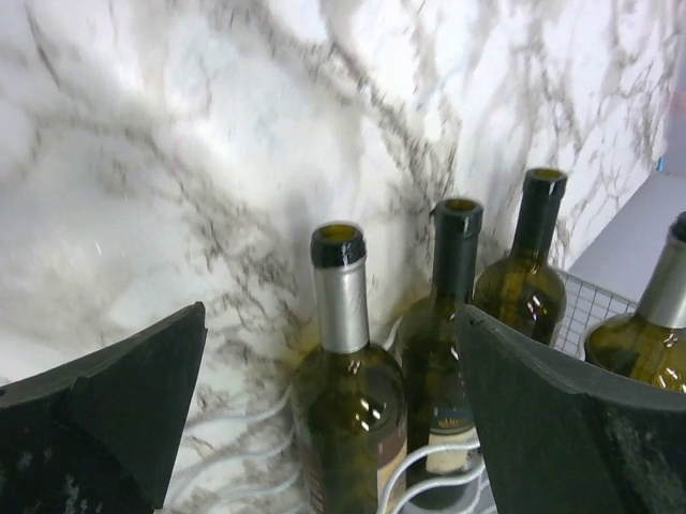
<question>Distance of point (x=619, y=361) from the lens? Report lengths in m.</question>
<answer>Estimated at 0.281 m.</answer>
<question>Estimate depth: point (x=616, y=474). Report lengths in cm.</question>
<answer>Maybe 6.2 cm.</answer>
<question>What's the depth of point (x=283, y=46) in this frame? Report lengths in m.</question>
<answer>0.199 m.</answer>
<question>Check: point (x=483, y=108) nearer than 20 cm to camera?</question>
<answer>Nope</answer>
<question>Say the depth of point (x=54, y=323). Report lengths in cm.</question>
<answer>18.8 cm from the camera.</answer>
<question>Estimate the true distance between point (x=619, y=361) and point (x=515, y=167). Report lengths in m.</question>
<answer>Looks like 0.173 m.</answer>
